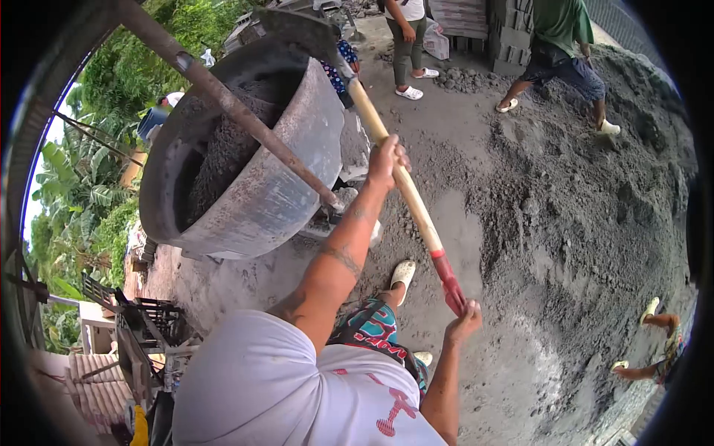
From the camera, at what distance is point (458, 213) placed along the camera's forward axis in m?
1.477

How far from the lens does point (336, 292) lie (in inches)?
15.24

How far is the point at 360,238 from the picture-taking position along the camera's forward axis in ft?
1.450

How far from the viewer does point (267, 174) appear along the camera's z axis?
0.742 m

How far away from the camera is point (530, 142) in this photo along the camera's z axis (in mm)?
1348

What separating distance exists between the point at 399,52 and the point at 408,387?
1974 millimetres

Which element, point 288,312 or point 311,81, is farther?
point 311,81

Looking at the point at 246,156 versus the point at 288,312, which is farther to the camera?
the point at 246,156

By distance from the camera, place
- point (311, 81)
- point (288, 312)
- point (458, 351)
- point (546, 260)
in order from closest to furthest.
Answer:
point (288, 312)
point (458, 351)
point (311, 81)
point (546, 260)

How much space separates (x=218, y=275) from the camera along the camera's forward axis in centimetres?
195.3

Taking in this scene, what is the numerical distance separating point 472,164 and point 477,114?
56.9 cm

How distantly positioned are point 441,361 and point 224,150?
40.80 inches

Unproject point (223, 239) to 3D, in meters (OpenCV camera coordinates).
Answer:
(-0.534, 0.035, 0.833)

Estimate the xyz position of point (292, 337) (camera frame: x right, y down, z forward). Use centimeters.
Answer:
(-6.0, 10.2, 19.9)

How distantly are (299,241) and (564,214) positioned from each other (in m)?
1.925

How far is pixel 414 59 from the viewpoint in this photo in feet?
5.619

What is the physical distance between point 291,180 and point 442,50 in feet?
7.787

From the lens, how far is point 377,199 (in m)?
0.467

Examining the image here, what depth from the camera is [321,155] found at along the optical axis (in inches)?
37.73

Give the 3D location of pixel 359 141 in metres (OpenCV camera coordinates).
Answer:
(0.025, -0.463, 1.124)

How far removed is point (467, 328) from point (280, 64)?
180.9 centimetres

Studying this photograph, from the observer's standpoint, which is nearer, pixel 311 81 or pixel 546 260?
pixel 311 81

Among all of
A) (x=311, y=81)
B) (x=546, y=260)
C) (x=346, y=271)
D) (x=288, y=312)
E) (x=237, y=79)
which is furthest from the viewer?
(x=237, y=79)
